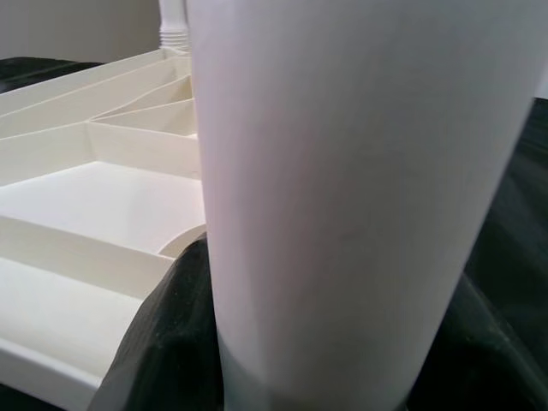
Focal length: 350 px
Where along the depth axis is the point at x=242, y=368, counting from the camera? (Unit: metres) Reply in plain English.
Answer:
Its depth is about 0.058 metres.
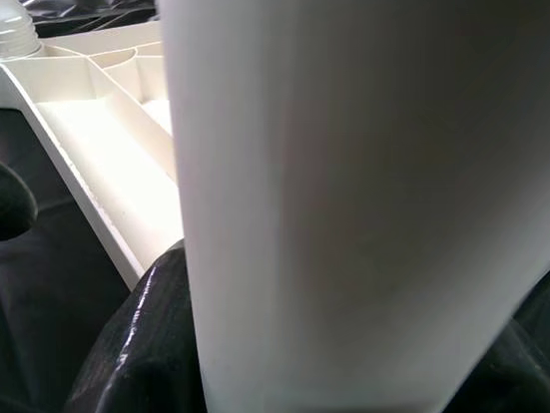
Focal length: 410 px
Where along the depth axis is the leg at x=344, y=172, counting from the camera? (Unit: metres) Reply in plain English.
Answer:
Its depth is about 0.045 metres.
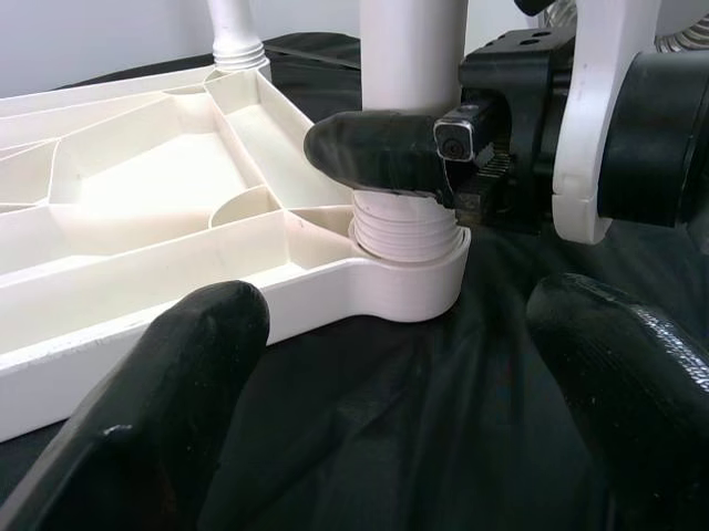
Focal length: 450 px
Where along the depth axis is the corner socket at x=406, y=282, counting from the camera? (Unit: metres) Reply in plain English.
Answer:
Its depth is about 0.160 metres.
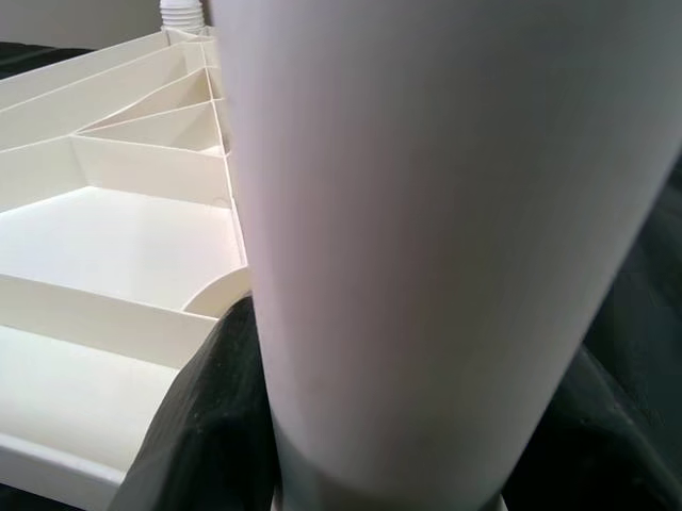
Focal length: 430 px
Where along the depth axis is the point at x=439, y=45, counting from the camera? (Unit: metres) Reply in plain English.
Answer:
Its depth is about 0.038 metres.
